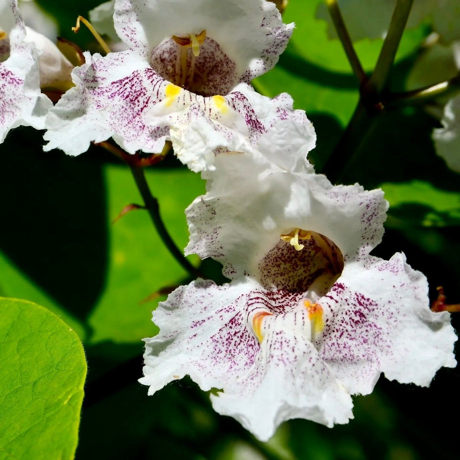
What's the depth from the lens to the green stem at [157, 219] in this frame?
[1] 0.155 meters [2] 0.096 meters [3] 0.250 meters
[1] 0.155 meters
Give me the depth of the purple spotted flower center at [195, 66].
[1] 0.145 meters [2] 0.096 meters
[1] 0.145 meters
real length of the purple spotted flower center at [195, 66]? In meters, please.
0.014 meters
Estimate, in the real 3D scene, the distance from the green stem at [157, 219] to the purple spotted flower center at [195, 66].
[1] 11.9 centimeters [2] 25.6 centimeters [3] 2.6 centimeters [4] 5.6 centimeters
[3] 2.6 centimeters
